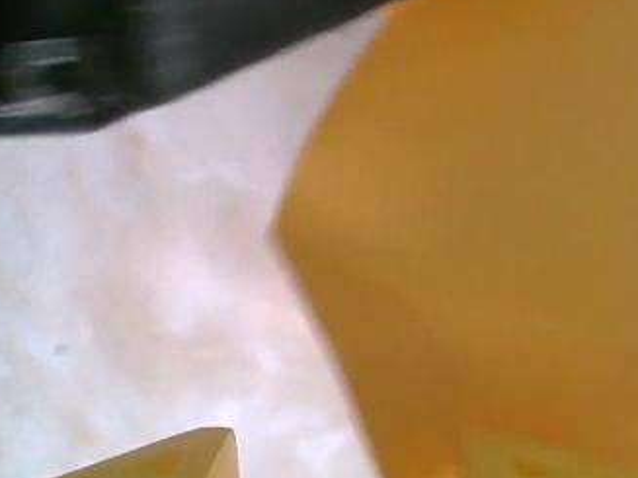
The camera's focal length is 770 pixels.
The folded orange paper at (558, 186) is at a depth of 104 millimetres.
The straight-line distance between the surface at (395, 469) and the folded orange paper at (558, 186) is 59 millimetres.
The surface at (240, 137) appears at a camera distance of 148 millimetres.
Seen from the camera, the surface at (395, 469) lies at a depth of 135 millimetres.
